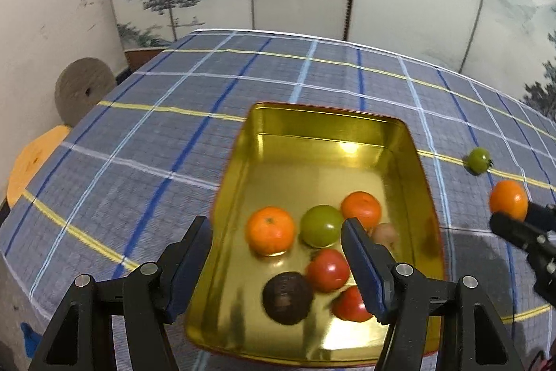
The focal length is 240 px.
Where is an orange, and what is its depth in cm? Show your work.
Location: (271, 225)
Edges: (245, 231), (294, 231)
Size in the image = 294 - 245 = 49 px
Actual size ≈ 3.9 cm
Distance from the camera = focal length · actual size / size in the image = 240 · 3.9 / 49 = 19.1 cm
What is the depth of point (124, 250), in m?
0.19
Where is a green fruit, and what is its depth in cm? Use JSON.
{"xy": [321, 223], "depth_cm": 18.3}
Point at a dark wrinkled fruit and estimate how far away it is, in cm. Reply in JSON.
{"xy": [288, 294], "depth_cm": 14.9}
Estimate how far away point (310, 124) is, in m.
0.27
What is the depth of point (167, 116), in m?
0.33
